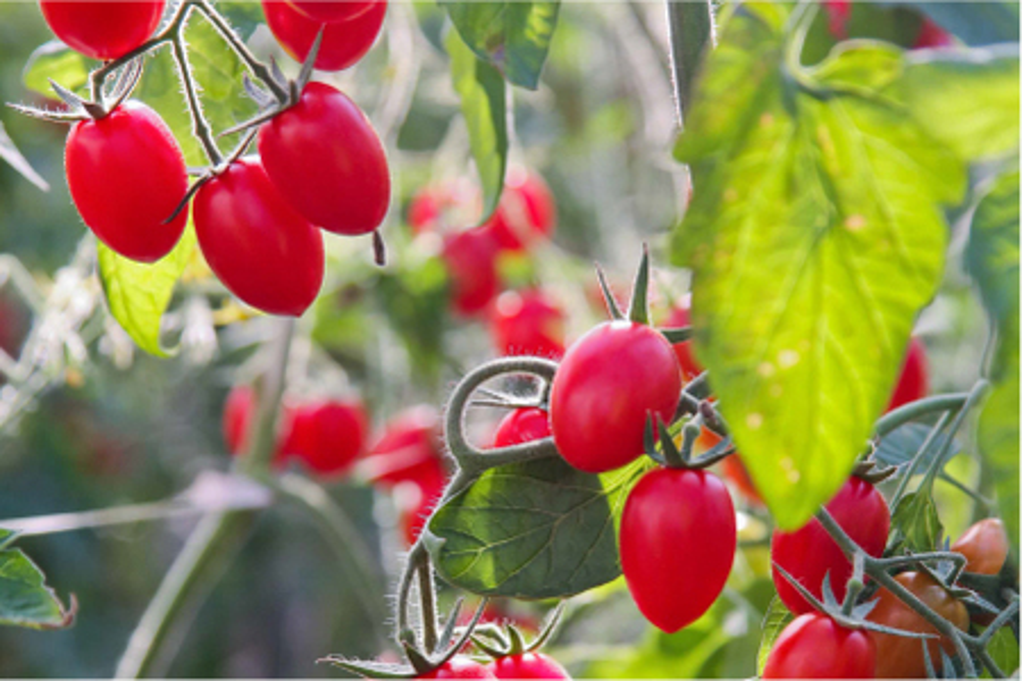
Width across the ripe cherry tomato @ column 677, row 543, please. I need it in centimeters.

2.5 centimeters

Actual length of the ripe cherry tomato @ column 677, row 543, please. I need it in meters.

0.035 meters

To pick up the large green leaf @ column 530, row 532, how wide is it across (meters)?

0.032 meters

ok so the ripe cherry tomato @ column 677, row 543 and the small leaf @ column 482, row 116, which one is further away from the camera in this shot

The small leaf

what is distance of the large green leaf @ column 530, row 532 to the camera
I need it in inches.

17.1 inches

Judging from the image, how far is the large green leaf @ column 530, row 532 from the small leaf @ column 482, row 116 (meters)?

0.119 meters

